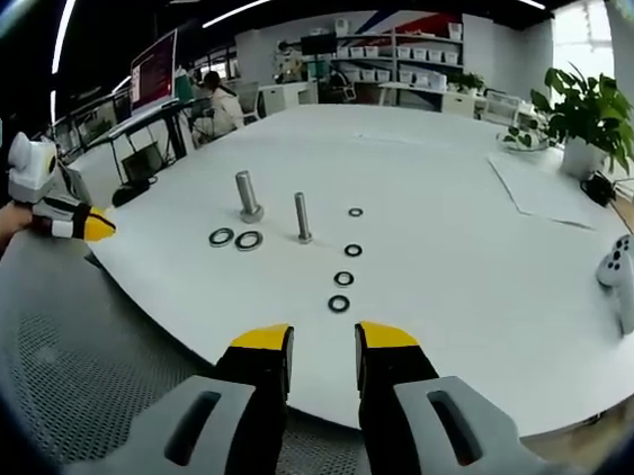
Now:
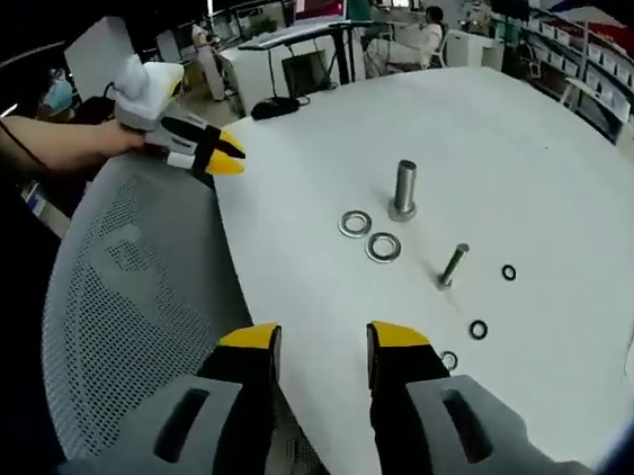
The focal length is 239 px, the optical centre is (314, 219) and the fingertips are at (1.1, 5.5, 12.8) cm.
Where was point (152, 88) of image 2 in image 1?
[34, 158]
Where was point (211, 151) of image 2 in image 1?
[85, 217]
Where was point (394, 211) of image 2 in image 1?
[247, 216]
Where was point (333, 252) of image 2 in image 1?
[211, 261]
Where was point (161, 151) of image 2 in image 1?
[46, 223]
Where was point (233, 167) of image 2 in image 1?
[106, 230]
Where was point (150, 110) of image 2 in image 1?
[33, 181]
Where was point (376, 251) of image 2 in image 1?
[244, 244]
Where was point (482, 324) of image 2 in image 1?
[354, 246]
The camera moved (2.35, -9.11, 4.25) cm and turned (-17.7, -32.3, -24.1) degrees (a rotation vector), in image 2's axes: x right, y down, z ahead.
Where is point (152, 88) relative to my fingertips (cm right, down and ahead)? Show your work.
Match in image 1: (34, 158)
Lens distortion: too large to triangulate
Depth by eye ≈ 17.6 cm
Right of the camera ≈ -16.8 cm
Down from the camera ≈ -13.7 cm
Offset = (right, down, depth) - fingertips = (-16.8, -13.7, 17.6) - (1.1, 5.5, 12.8) = (-17.9, -19.2, 4.8) cm
Between the fingers? no
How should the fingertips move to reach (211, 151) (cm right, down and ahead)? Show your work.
Match in image 1: (85, 217)
Lens distortion: too large to triangulate
Depth by eye ≈ 26.2 cm
Right of the camera ≈ -12.6 cm
Down from the camera ≈ -8.3 cm
Offset = (right, down, depth) - fingertips = (-12.6, -8.3, 26.2) - (1.1, 5.5, 12.8) = (-13.7, -13.8, 13.4) cm
Between the fingers? no
